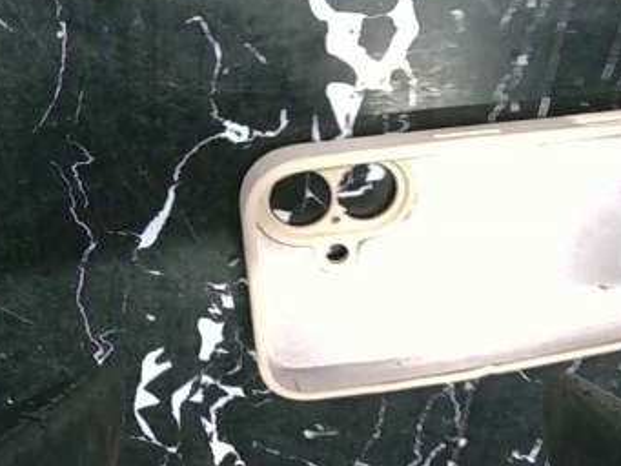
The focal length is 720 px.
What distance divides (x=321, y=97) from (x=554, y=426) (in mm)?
93

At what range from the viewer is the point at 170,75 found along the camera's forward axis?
0.168 metres

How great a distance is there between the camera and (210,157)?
0.586 feet

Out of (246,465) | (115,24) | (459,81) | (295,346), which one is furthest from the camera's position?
(246,465)

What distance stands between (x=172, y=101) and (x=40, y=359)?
81 mm

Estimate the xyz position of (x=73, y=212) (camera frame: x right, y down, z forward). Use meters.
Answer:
(-0.058, -0.005, 0.178)

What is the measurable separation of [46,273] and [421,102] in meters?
0.105

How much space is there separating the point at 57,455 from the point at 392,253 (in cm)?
11.0

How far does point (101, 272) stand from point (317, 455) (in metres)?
0.096

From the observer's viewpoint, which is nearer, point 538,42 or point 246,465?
point 538,42

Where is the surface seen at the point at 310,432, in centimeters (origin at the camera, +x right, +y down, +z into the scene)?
(0.0, 6.5, 22.7)

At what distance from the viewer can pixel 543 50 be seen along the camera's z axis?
0.181m

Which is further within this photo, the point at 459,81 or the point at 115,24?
the point at 459,81

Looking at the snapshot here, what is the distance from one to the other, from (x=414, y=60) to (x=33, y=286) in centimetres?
11.2

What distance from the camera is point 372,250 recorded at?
19.7cm

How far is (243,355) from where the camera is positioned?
0.682 feet

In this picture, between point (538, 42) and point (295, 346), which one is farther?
point (295, 346)

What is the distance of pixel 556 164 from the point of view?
0.636 ft

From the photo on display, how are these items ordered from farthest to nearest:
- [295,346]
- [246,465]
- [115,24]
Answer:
[246,465], [295,346], [115,24]

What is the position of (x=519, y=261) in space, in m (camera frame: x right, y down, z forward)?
(0.061, 0.008, 0.207)

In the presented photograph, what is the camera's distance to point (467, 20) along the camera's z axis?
0.573 feet

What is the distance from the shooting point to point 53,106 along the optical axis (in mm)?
166

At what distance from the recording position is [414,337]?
214 millimetres
